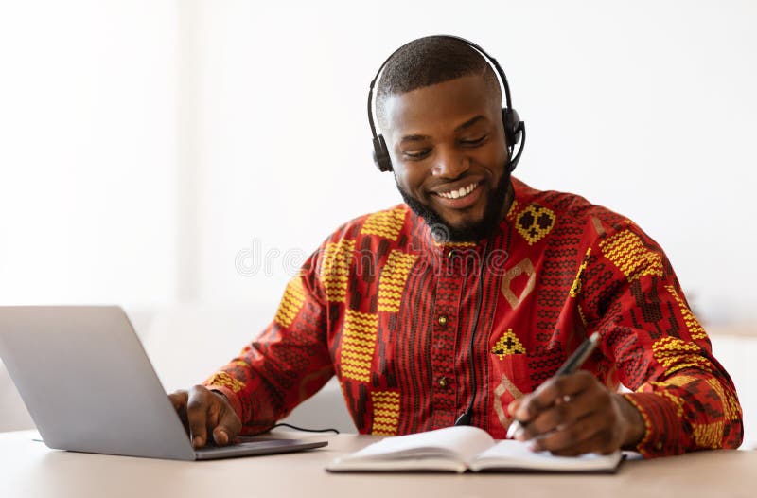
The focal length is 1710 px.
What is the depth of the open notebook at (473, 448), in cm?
164.9
